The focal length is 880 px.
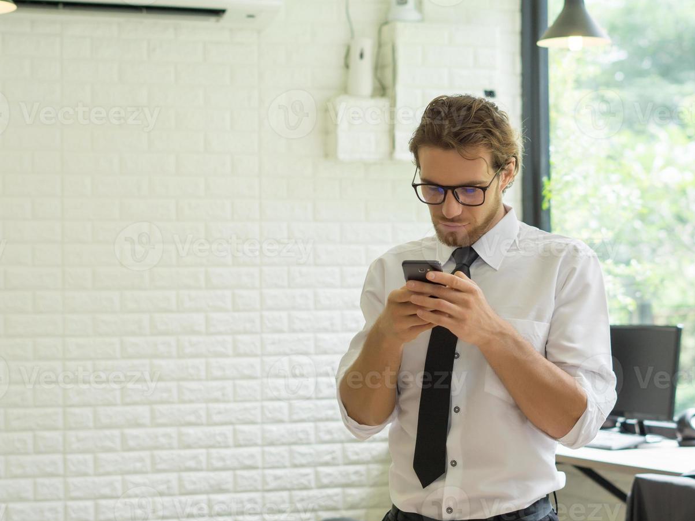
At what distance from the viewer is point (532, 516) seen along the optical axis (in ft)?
5.56

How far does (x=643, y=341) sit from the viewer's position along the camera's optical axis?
3.39 metres

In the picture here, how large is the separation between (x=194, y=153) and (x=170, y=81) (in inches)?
12.2

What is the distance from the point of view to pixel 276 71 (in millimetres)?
3679

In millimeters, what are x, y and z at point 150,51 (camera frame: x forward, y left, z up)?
(3537, 797, 845)

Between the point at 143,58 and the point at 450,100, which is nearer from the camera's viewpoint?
the point at 450,100

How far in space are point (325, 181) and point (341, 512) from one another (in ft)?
4.62

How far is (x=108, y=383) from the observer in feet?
11.4

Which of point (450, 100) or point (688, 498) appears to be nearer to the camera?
point (450, 100)

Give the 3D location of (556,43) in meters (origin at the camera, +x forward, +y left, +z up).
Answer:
(3.29, -0.78, 0.81)

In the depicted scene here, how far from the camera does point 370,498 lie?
12.3ft

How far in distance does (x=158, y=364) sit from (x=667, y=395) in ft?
6.49

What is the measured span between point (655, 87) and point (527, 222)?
81 centimetres

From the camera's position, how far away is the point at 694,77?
3510mm

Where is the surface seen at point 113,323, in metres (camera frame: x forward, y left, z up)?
(3.49, 0.93, -0.25)

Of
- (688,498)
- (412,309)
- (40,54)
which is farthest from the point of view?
(40,54)

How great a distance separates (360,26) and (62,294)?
168 cm

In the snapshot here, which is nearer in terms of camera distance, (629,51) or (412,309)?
(412,309)

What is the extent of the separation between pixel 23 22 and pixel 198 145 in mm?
819

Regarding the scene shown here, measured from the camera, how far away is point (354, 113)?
143 inches

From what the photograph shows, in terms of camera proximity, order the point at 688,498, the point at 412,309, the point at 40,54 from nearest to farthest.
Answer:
the point at 412,309 < the point at 688,498 < the point at 40,54

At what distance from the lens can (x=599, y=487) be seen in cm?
367

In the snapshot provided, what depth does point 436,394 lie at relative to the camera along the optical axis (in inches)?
68.6
